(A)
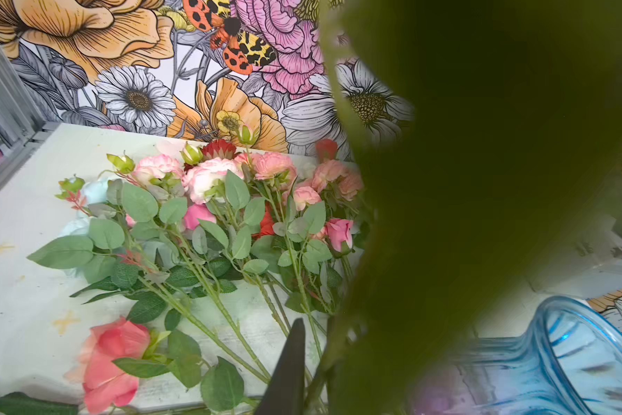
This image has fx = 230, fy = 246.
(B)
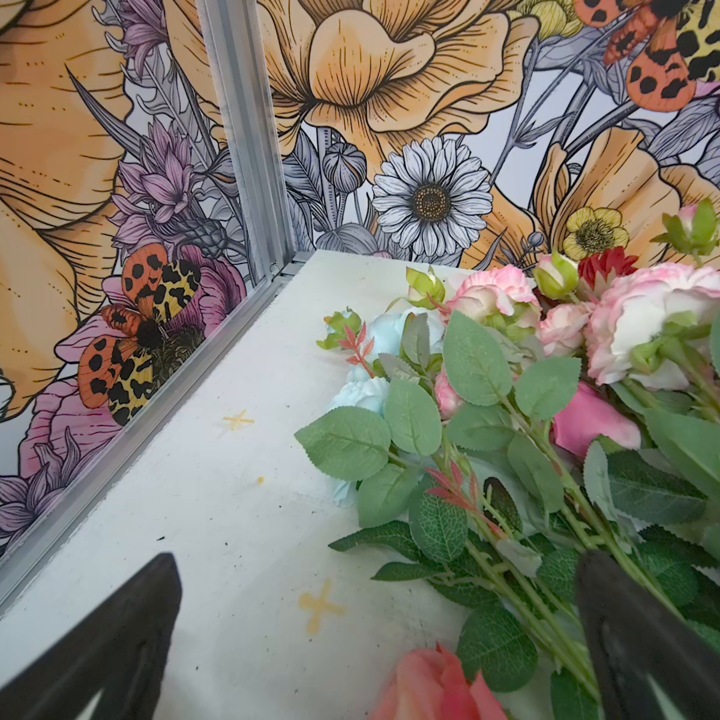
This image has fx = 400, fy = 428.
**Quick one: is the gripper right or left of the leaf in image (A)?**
right

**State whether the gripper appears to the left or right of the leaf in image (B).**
left

